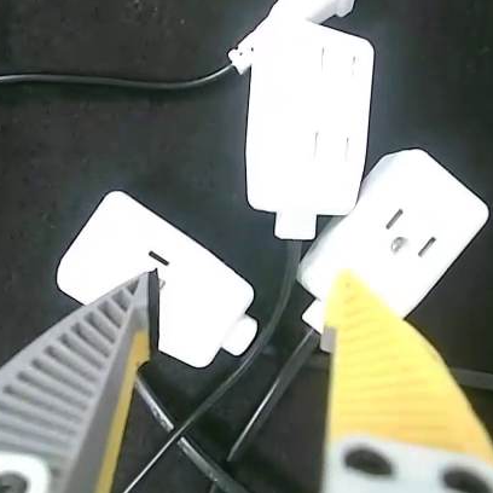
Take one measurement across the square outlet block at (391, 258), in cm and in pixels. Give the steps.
True size ≈ 3.0 cm
Opposite edges: (343, 219), (429, 290)
Size in the image = √((429 - 343)² + (290 - 219)²) = 112 px
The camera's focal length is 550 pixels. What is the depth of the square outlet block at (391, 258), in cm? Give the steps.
Depth = focal length · true size / size in the image = 550 · 3.0 / 112 = 14.7 cm
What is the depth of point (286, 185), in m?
0.144
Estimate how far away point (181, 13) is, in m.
0.163
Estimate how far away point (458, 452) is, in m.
0.076
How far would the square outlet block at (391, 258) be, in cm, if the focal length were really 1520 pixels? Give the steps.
Depth = focal length · true size / size in the image = 1520 · 3.0 / 112 = 40.7 cm
